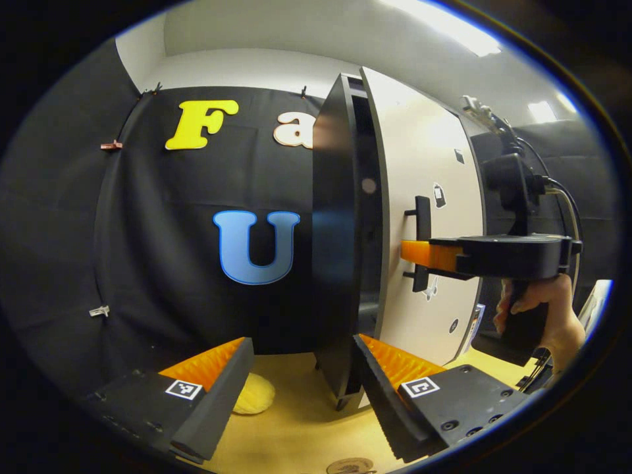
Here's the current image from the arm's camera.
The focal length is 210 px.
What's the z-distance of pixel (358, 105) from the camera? About 34.8 cm
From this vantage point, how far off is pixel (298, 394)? About 46.2 cm
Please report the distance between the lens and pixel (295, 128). About 83.7 cm
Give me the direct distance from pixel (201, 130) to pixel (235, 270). About 64.3 cm
